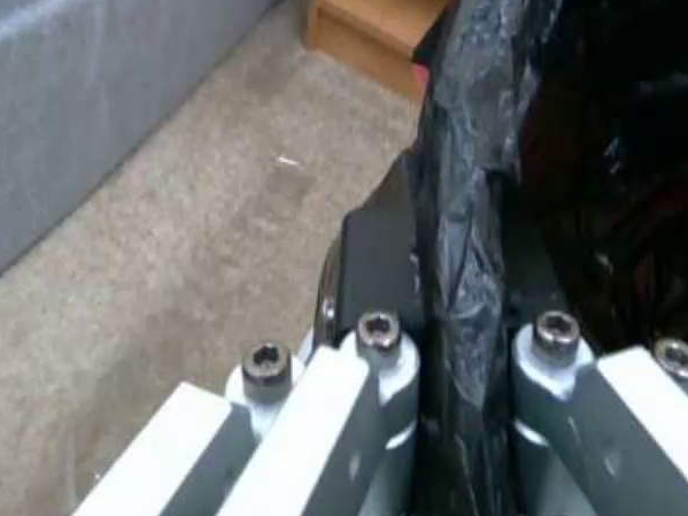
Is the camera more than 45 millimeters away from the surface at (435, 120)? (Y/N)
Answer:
Y
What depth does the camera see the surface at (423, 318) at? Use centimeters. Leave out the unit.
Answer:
10.1
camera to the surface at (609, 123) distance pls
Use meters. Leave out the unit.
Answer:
0.187
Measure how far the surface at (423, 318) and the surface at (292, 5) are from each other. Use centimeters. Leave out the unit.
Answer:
83.3
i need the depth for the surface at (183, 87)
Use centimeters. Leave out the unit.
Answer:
66.4
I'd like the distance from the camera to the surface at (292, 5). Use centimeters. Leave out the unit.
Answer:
86.9
